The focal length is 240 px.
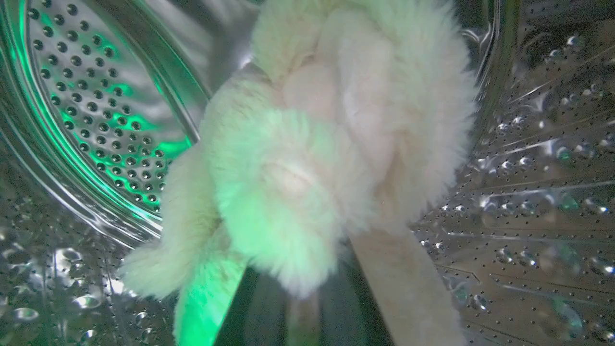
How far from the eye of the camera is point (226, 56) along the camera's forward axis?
23.1cm

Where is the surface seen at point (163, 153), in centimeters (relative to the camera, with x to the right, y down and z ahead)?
(-15.3, -1.5, 25.7)

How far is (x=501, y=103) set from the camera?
0.260 metres

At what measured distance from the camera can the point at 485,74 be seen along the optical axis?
266 mm

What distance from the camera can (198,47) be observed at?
0.738 ft

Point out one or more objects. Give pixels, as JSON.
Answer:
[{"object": "plush", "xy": [336, 143]}, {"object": "drum", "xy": [87, 95]}]

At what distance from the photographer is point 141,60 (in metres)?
0.220

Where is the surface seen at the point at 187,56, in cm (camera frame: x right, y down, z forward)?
(-11.3, -10.8, 22.8)

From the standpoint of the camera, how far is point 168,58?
0.228m

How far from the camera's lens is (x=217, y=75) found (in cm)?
23.6

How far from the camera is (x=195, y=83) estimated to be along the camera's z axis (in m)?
0.240
